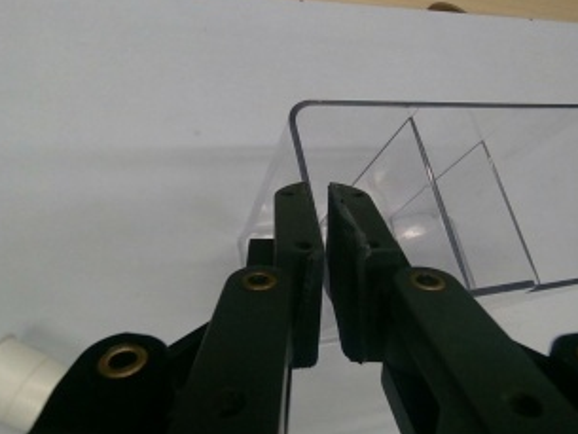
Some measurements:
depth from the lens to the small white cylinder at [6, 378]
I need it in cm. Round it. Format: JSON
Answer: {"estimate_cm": 14}
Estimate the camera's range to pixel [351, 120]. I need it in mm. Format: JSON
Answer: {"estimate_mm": 127}
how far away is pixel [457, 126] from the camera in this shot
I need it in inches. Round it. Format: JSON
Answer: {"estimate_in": 6}
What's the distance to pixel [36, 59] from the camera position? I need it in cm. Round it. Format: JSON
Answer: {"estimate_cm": 22}
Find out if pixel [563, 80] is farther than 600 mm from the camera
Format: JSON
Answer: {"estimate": false}
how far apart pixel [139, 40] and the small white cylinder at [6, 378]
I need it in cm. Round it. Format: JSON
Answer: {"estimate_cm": 19}
